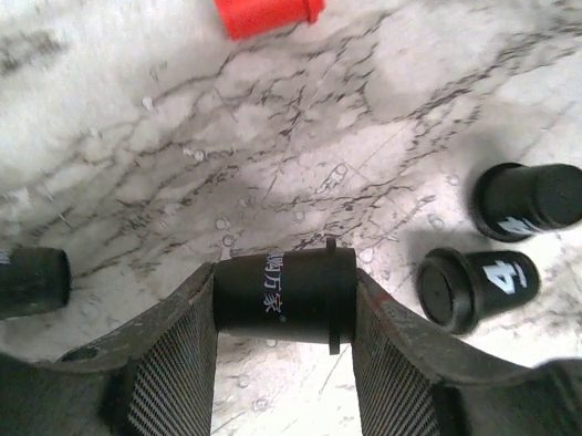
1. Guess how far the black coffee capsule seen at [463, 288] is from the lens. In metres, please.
0.166
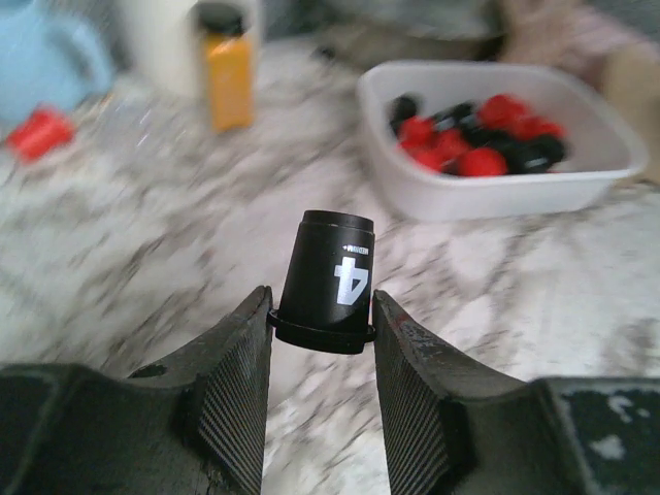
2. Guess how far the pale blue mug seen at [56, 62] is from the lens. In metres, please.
0.335
